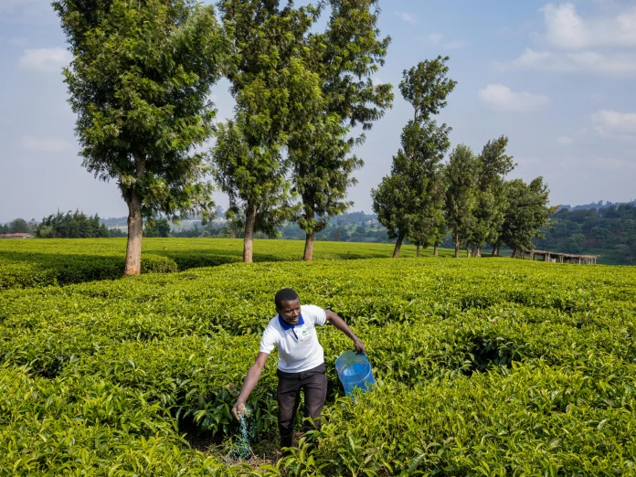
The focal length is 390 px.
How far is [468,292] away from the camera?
30.9ft

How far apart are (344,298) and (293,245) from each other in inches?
1275

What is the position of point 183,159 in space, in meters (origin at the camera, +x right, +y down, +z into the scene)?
(-5.32, -3.12, 15.54)

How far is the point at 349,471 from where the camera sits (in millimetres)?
3325

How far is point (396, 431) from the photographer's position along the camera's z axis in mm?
3450

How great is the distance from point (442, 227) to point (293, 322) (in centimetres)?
2823

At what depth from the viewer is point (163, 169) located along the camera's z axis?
1581 cm

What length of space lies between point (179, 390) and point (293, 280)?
21.0 ft

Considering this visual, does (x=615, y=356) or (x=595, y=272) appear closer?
(x=615, y=356)

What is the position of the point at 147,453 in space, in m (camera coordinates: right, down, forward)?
(-1.39, 1.75, 3.20)

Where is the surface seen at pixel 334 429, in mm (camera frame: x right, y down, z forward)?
(153, 1733, 3569)

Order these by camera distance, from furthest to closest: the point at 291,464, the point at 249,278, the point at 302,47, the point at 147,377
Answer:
the point at 302,47 > the point at 249,278 > the point at 147,377 > the point at 291,464

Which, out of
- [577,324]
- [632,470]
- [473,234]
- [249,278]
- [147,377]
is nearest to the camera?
[632,470]

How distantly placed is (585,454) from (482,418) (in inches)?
32.3

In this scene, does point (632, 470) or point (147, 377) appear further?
point (147, 377)

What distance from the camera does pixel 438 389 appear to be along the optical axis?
407 centimetres

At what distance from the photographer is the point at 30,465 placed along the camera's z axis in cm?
298

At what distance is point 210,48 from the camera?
1493 cm

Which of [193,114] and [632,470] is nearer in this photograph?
[632,470]

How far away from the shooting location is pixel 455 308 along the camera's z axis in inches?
319

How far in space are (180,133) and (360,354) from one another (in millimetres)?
12686

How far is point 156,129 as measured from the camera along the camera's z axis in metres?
14.1

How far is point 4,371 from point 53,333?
62.4 inches
